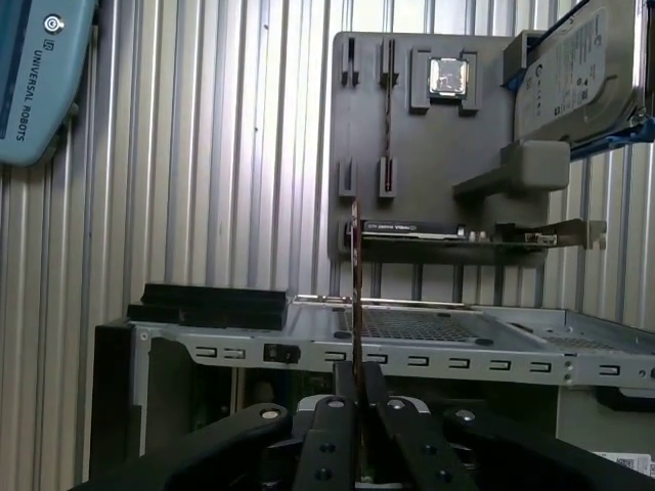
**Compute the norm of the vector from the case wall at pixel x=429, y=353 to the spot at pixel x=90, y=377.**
Somewhere around 0.334 meters.

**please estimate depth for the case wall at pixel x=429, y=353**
Looks like 0.215 meters.

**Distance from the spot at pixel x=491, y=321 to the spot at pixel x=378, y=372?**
It comes to 0.181 meters.

